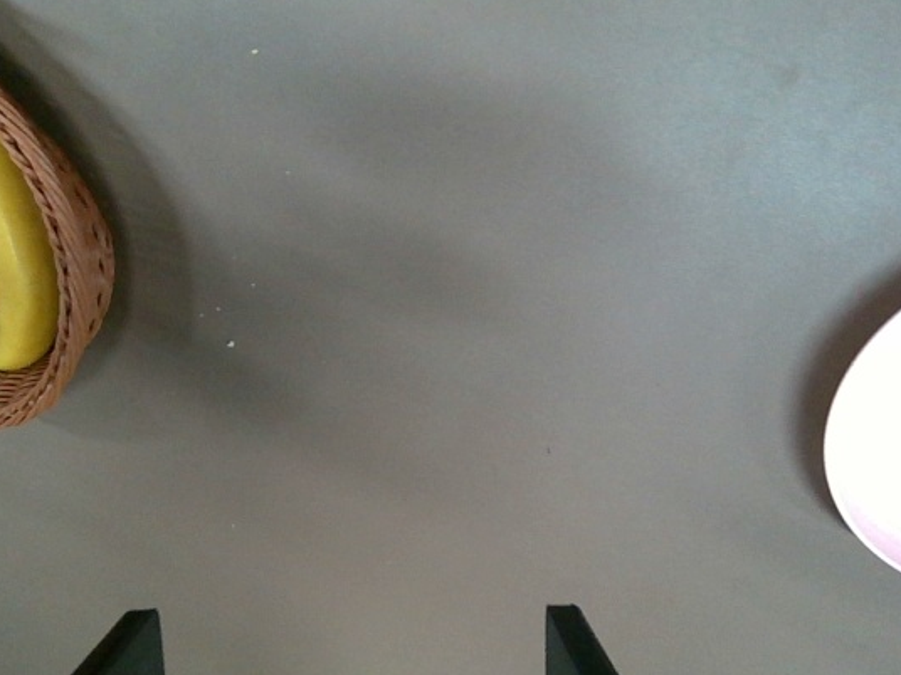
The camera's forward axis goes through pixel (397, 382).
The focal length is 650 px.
[request] What move, in cm along the camera axes (x right, y down, z forward), would bring the gripper's fingertips exactly to the banana?
[reply] (-22.1, -15.2, 22.3)
